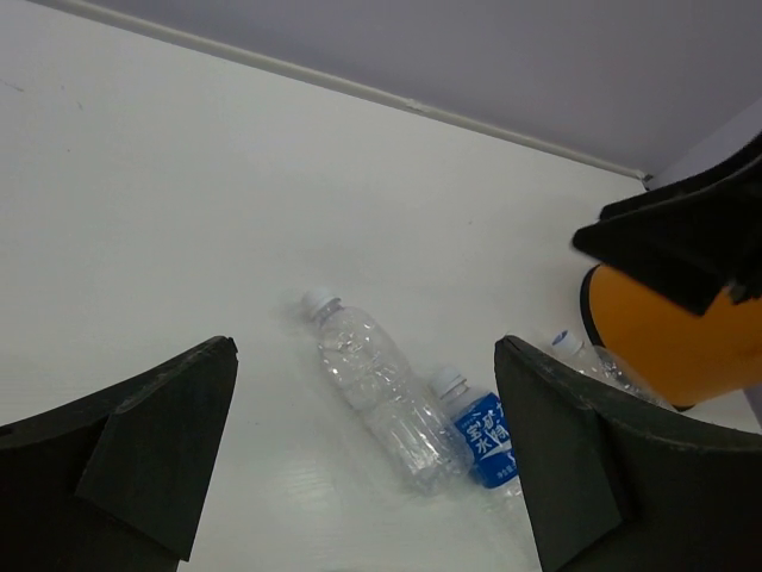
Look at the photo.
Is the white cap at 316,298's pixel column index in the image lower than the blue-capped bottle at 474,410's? Yes
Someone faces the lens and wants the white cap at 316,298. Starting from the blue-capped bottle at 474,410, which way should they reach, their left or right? Right
